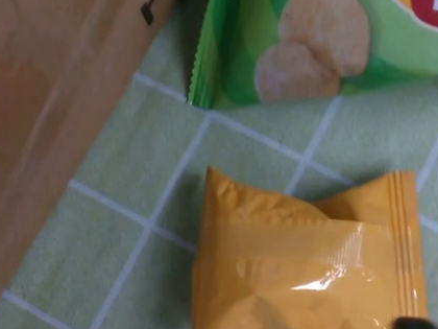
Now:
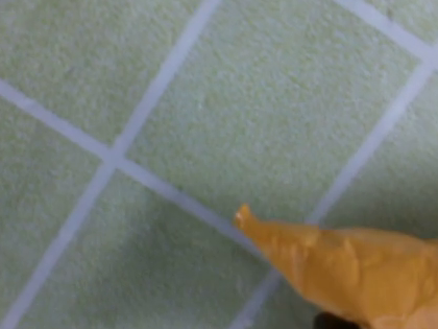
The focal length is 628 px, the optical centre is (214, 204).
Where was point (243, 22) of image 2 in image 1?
[211, 152]
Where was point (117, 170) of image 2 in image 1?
[151, 231]
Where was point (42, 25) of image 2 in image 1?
[113, 163]
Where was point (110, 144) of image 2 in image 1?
[147, 218]
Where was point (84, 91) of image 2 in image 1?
[134, 192]
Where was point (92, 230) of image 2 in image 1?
[139, 265]
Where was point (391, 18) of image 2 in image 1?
[284, 144]
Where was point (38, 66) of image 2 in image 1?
[111, 182]
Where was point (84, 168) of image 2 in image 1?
[135, 232]
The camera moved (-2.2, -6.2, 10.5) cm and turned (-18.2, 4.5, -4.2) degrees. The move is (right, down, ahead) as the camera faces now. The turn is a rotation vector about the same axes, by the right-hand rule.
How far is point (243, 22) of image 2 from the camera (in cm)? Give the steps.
Match in image 1: (211, 152)
Lens distortion: small
Corrected for the turn = (211, 152) rotated by (18.2, -4.5, 4.2) degrees = (171, -64)
Parallax in y = -64 - 22 = -86 px
Pixels from centre = -64 - 204 = -268 px
Depth = (focal length * move down - pixels from centre * move ahead) / parallax = (628 * (-6.2) - (-268) * 10.5) / (-86) = (-3893.6 - (-2814)) / (-86) = -1079.6 / (-86) = 12.6 cm
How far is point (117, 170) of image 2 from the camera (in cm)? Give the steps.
Match in image 1: (151, 231)
Lens distortion: small
Corrected for the turn = (151, 231) rotated by (18.2, -4.5, 4.2) degrees = (102, 19)
Parallax in y = 19 - 170 = -151 px
Pixels from centre = 19 - 204 = -185 px
Depth = (focal length * move down - pixels from centre * move ahead) / parallax = (628 * (-6.2) - (-185) * 10.5) / (-151) = (-3893.6 - (-1942.5)) / (-151) = -1951.1 / (-151) = 12.9 cm
